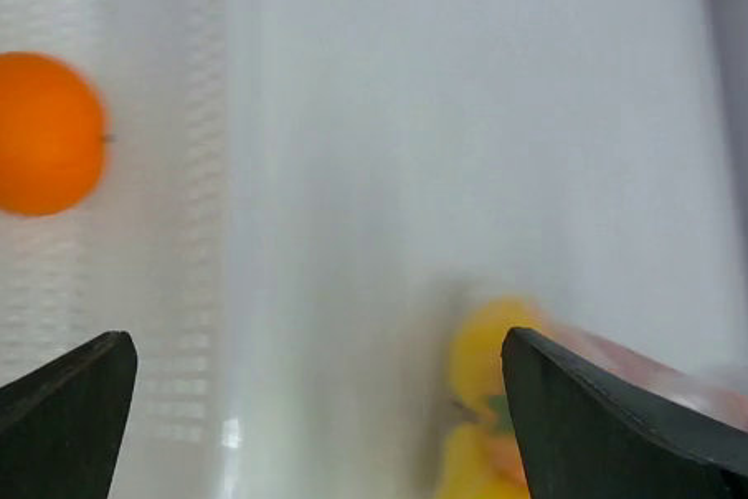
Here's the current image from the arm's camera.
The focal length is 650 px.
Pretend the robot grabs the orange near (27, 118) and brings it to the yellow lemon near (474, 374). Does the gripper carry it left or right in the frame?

right

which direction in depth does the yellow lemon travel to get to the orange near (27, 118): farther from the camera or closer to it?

closer

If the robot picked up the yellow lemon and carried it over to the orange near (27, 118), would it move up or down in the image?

up

